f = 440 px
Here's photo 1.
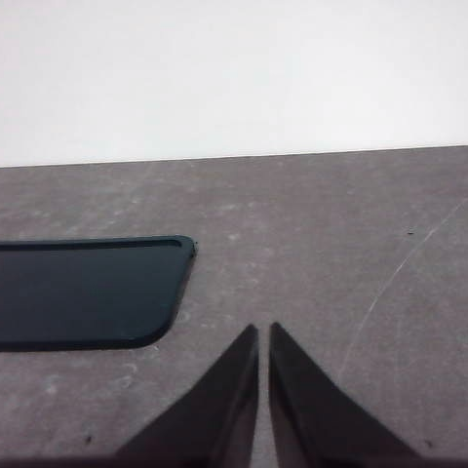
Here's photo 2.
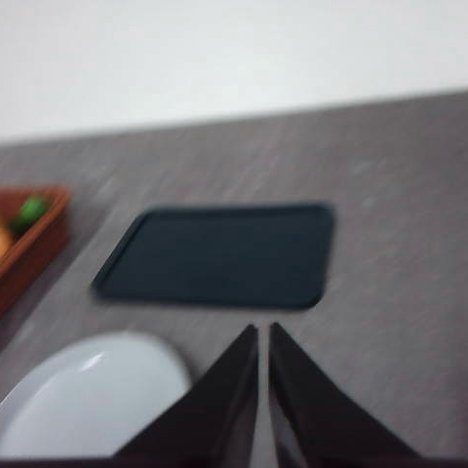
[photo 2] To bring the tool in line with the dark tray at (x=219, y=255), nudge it left.
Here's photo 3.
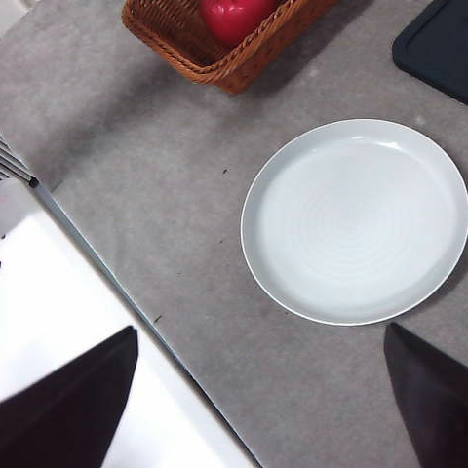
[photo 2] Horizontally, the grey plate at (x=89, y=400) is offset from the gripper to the left.
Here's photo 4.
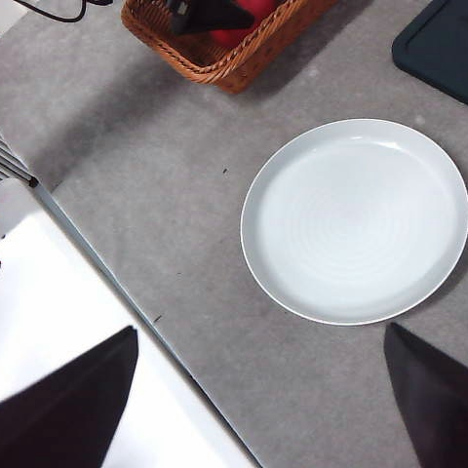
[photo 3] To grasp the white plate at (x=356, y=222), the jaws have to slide right.
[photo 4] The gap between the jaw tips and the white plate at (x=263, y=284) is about 24.1 centimetres.
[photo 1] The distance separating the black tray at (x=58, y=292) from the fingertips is 32.6 centimetres.
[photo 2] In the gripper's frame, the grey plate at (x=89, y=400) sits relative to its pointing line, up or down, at 20.9 centimetres down.
